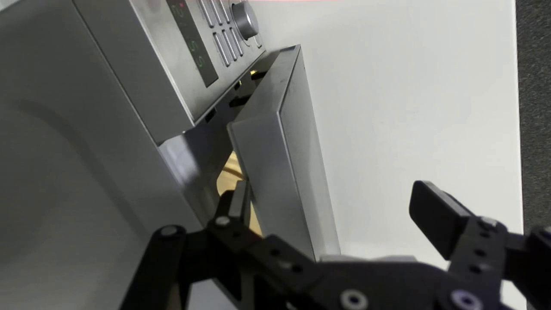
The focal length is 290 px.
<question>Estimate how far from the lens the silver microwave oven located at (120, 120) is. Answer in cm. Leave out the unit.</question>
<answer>14.4</answer>
